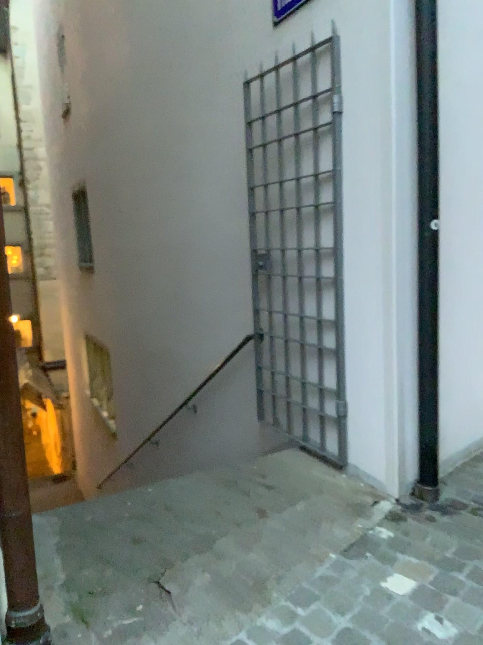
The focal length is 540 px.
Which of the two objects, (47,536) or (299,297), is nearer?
(47,536)

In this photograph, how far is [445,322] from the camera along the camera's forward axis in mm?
2568

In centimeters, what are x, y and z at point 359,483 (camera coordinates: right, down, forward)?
(59, 83, 267)

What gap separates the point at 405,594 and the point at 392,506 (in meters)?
0.60

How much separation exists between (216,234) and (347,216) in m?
1.71

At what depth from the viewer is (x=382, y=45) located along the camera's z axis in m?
2.25

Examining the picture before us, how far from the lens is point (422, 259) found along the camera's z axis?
2.30m

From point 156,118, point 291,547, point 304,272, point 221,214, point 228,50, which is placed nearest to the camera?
point 291,547

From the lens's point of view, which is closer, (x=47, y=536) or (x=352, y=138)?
(x=47, y=536)

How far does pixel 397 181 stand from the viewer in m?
2.28

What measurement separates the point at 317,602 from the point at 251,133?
2.65 meters

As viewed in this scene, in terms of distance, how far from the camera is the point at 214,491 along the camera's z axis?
2648 mm

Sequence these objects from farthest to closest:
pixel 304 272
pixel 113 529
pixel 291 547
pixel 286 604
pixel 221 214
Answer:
1. pixel 221 214
2. pixel 304 272
3. pixel 113 529
4. pixel 291 547
5. pixel 286 604

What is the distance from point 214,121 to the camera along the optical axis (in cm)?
402

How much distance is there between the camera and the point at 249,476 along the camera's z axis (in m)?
2.81

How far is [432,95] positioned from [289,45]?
3.41 feet

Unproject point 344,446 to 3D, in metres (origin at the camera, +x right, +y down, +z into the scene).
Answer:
(0.55, 0.69, 2.86)

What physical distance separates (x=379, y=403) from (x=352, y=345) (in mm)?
324

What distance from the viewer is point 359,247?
2.54 m

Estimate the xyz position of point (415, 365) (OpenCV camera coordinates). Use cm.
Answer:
(76, 22, 235)

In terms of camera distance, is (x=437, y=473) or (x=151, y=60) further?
(x=151, y=60)

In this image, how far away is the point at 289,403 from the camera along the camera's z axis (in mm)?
3326

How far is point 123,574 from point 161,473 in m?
2.60
